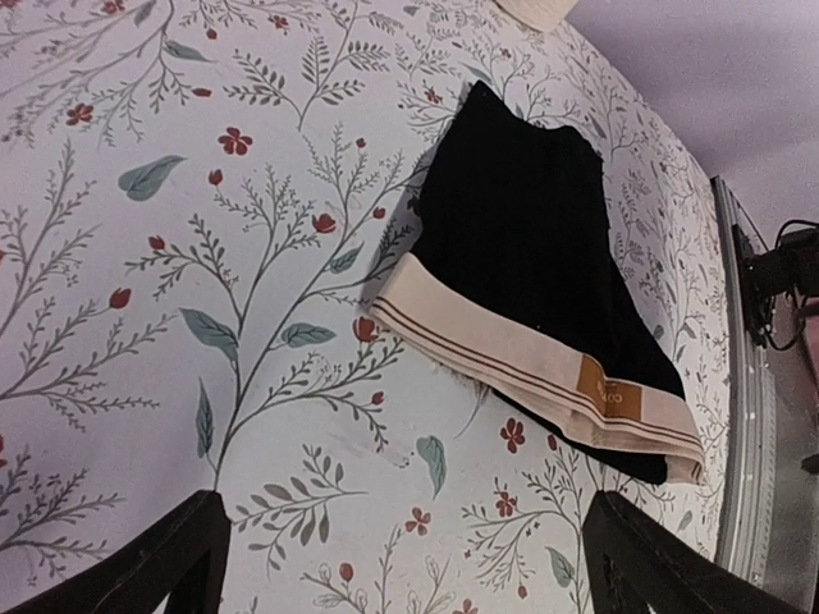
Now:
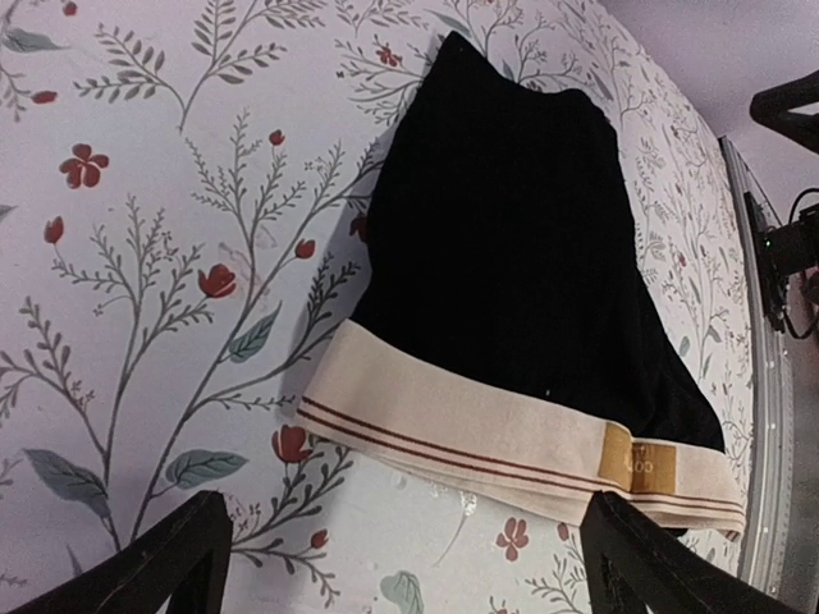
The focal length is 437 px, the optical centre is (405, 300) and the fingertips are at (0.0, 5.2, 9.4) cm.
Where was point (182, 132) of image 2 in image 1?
[300, 130]
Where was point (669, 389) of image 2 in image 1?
[636, 345]
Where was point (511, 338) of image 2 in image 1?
[513, 286]
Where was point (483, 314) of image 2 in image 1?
[494, 268]
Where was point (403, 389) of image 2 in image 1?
[440, 305]
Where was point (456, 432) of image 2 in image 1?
[473, 339]
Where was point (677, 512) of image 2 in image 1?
[643, 435]
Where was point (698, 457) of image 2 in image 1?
[660, 397]
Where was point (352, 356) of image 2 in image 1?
[409, 277]
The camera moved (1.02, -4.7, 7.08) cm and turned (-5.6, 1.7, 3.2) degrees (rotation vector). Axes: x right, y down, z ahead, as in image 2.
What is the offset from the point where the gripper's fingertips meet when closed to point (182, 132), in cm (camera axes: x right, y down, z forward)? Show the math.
Same point in image 1: (300, 130)
Lens distortion: too large to triangulate
Depth by eye ≈ 12.8 cm
Right of the camera ≈ -7.6 cm
Down from the camera ≈ -5.7 cm
Offset = (right, down, depth) − fingertips = (-7.6, -5.7, 12.8) − (0.0, 5.2, 9.4) = (-7.6, -10.9, 3.4) cm
Would the fingertips close on that exact spot? no
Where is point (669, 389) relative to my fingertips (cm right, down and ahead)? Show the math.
Same point in image 1: (636, 345)
Lens distortion: too large to triangulate
Depth by eye ≈ 17.6 cm
Right of the camera ≈ 12.4 cm
Down from the camera ≈ 4.2 cm
Offset = (right, down, depth) − fingertips = (12.4, 4.2, 17.6) − (0.0, 5.2, 9.4) = (12.4, -1.0, 8.2) cm
Would the fingertips close on that exact spot? no
